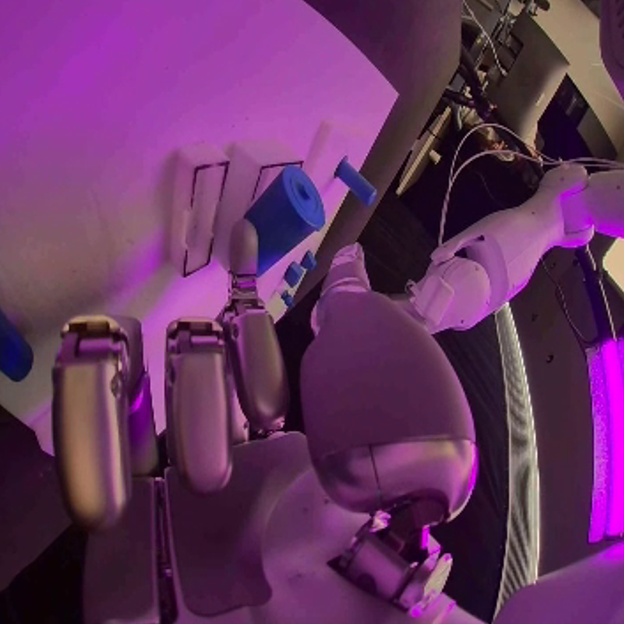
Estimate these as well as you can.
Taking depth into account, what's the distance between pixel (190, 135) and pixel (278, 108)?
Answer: 5.4 centimeters
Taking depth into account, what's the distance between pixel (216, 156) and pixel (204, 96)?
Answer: 2.1 centimeters
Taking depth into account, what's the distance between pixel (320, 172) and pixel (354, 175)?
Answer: 3.6 centimeters
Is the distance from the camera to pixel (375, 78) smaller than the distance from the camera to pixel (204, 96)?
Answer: no
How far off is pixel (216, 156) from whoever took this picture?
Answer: 8.6 centimeters
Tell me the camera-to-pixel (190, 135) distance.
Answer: 7.8 centimeters
